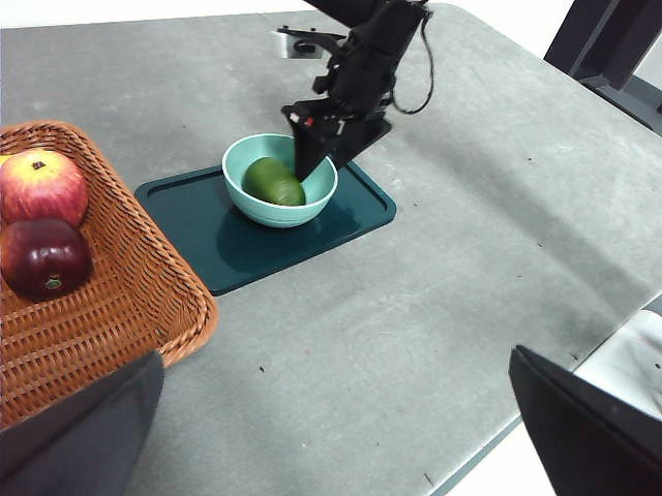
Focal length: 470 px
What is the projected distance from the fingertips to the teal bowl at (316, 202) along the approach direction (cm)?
Around 36 cm.
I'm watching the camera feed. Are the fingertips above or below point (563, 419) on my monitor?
Above.
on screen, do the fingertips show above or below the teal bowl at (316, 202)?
Below.
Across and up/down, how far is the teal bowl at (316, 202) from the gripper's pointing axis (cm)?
Left 2 cm, then down 5 cm.
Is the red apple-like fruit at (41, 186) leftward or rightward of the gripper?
Left.
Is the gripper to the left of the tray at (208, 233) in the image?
No.
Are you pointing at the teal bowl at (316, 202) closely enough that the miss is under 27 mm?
No.
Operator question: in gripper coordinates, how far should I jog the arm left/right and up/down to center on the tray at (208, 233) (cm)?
Left 14 cm, then down 8 cm.
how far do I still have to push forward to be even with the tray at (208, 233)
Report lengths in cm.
Around 35 cm.
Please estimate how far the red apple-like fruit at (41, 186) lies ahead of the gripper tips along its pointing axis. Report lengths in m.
Around 0.27 m.
